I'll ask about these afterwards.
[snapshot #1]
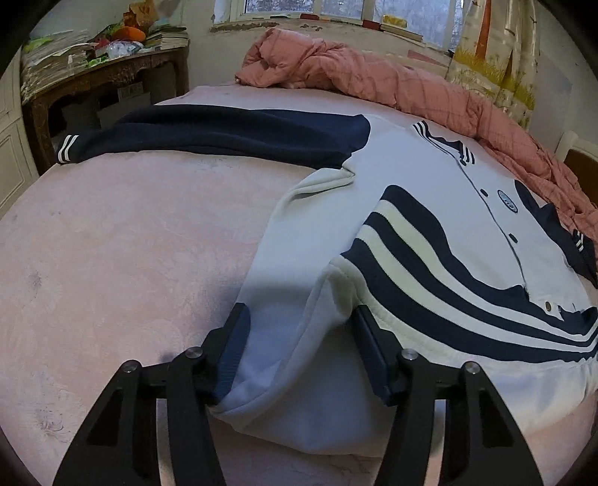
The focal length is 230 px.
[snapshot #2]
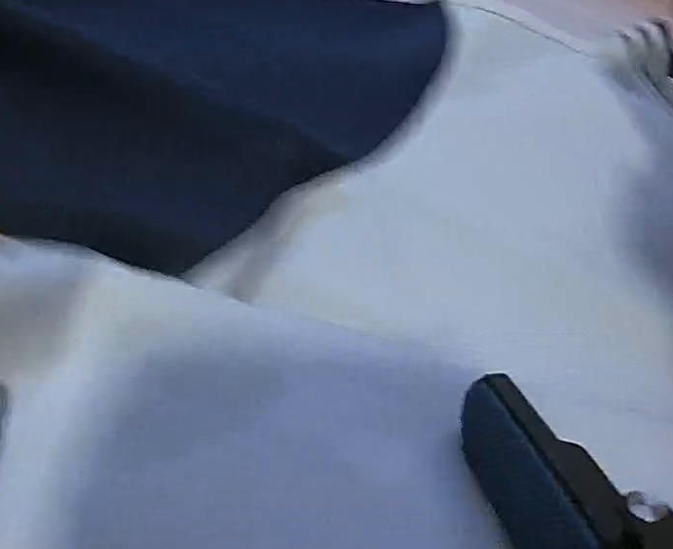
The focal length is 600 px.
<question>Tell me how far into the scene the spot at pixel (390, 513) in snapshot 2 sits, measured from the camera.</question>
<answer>Approx. 126 mm.</answer>
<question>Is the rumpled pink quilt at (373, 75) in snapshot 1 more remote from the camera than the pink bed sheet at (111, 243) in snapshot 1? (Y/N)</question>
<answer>Y.</answer>
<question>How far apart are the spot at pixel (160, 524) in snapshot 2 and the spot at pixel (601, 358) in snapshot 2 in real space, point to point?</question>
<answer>Approx. 140 mm.</answer>
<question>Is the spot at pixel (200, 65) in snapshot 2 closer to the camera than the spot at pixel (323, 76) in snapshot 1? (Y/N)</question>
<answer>Y.</answer>
